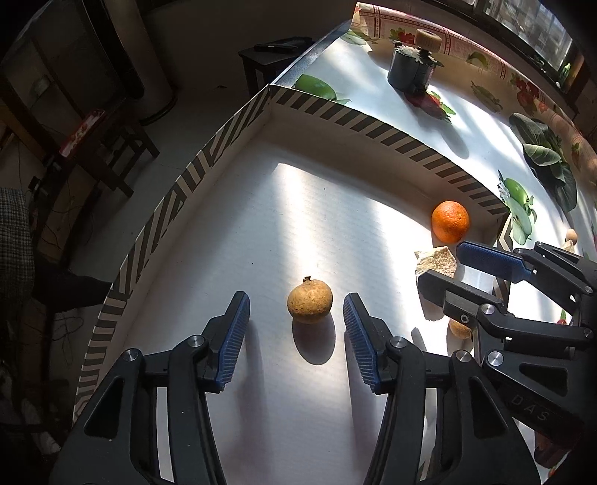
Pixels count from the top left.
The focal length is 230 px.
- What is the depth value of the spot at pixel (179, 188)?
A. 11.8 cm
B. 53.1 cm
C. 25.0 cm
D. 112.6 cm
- A
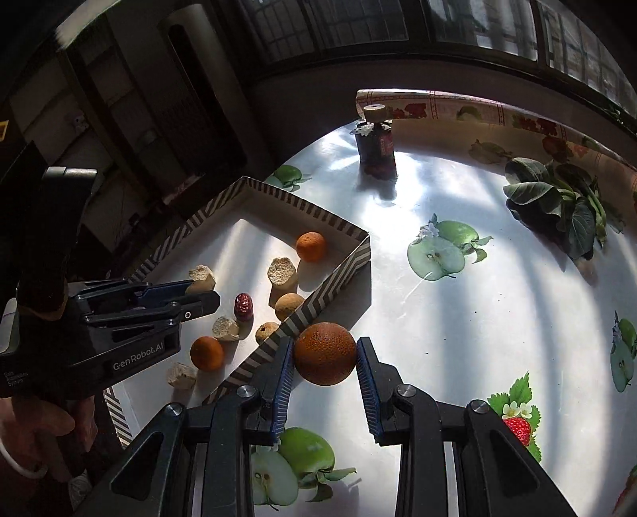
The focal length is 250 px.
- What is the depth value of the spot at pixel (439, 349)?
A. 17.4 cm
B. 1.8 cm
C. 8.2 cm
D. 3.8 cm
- A
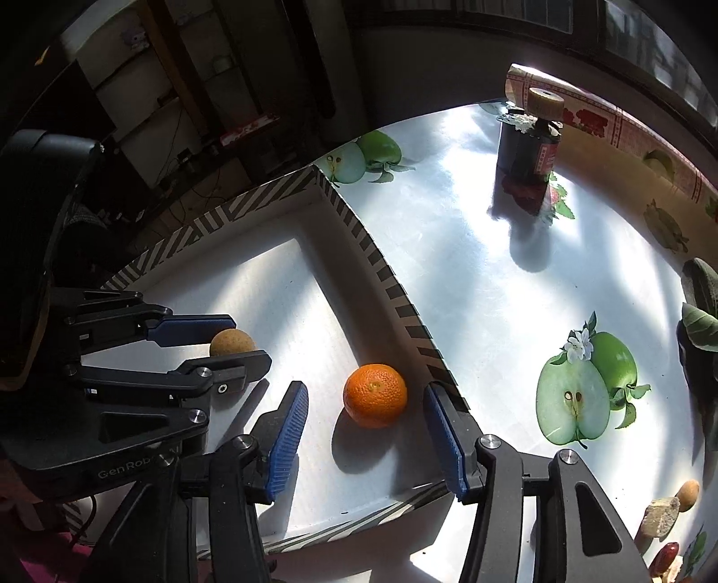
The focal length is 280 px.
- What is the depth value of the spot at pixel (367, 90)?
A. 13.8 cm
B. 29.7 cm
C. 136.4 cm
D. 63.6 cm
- C
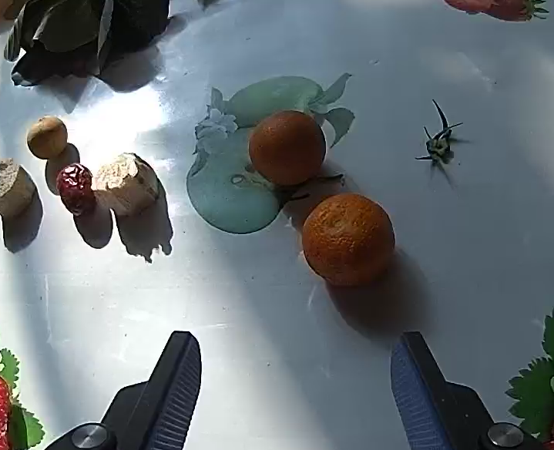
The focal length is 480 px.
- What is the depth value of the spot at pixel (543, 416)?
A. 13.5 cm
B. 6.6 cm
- A
